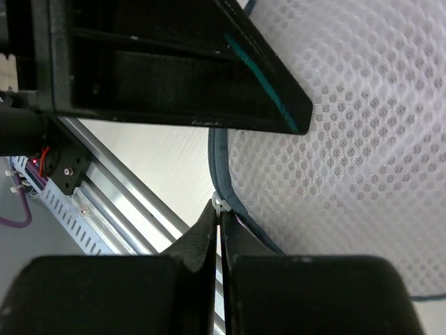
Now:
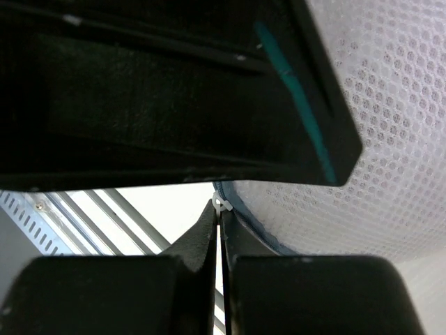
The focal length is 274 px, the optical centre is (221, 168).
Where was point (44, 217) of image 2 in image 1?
[88, 221]
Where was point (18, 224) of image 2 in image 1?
[66, 228]
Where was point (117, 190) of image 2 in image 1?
[153, 191]
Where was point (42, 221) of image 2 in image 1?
[87, 225]
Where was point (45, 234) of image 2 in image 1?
[90, 237]
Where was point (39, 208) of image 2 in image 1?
[83, 212]
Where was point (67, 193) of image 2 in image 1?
[107, 197]
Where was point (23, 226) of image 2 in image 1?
[70, 230]
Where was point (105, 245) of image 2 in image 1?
[144, 246]
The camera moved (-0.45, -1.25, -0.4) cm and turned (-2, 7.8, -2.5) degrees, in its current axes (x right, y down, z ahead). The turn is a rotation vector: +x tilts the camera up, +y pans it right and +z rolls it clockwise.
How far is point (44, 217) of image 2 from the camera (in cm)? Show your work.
Same point in image 1: (88, 221)
Lens distortion: small
With the camera's turn undone = (88, 221) rotated by (2, -7.8, 2.5) degrees = (37, 208)
Parallax in y = 208 - 217 = -9 px, too small to triangulate
Estimated depth ≈ 33.1 cm
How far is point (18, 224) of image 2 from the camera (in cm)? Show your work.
Same point in image 1: (66, 228)
Lens distortion: small
With the camera's turn undone = (66, 228) rotated by (2, -7.8, 2.5) degrees = (11, 215)
Parallax in y = 215 - 224 = -9 px, too small to triangulate
Estimated depth ≈ 34.7 cm
